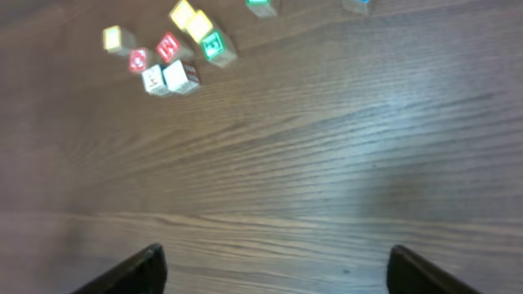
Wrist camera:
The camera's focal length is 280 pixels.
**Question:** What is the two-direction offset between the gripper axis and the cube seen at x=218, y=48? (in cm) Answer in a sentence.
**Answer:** The sideways and vertical offset from the gripper's axis to the cube seen at x=218, y=48 is 6.9 centimetres left and 4.8 centimetres up.

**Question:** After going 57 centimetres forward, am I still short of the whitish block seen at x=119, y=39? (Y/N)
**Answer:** N

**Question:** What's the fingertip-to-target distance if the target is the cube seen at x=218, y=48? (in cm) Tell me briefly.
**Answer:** Roughly 30.0 centimetres.

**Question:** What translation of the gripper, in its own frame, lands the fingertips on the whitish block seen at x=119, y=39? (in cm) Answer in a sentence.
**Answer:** It's 22.6 centimetres left, 5.6 centimetres up and 36.1 centimetres forward in the gripper's frame.

